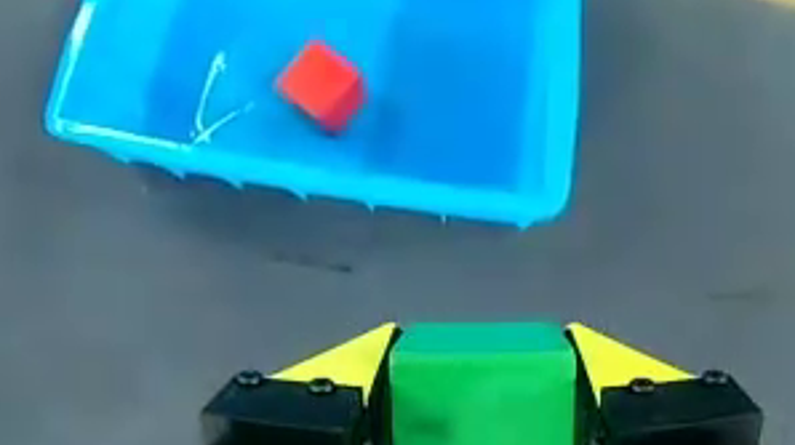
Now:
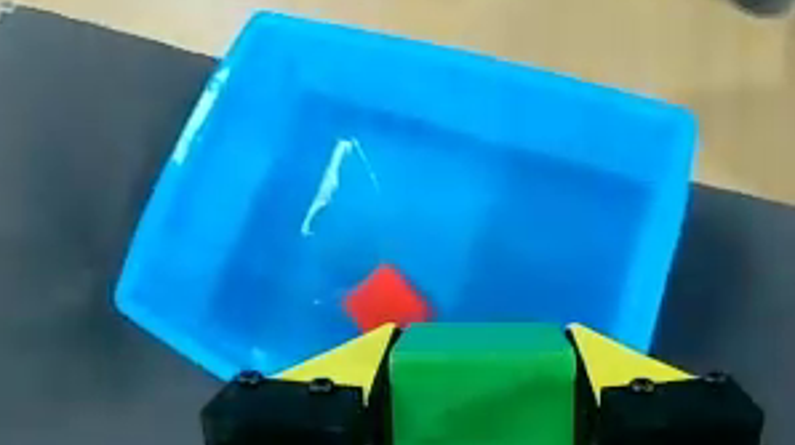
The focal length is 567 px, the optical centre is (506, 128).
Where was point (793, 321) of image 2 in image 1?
[699, 70]
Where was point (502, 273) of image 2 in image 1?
[422, 49]
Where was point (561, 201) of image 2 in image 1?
out of view
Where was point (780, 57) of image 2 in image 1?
out of view
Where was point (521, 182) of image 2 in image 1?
out of view
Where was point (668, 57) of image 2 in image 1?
out of view
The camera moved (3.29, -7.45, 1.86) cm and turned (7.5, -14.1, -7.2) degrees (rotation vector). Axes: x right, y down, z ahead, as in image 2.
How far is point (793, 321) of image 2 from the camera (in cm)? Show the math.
Same point in image 1: (699, 70)
Lens distortion: too large to triangulate
Estimated depth ≈ 24.7 cm
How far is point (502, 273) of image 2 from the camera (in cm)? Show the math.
Same point in image 1: (422, 49)
Lens distortion: small
With the camera's turn undone = (422, 49) rotated by (-7.5, 14.1, 7.2) degrees = (568, 123)
Disparity in y = 123 - 273 = -150 px
Pixels from centre = 123 - 128 = -5 px
Depth = (focal length * move down - pixels from centre * move ahead) / disparity = (567 * (-7.45) - (-5) * 1.86) / (-150) = (-4224.15 - (-9.3)) / (-150) = -4214.85 / (-150) = 28.1 cm
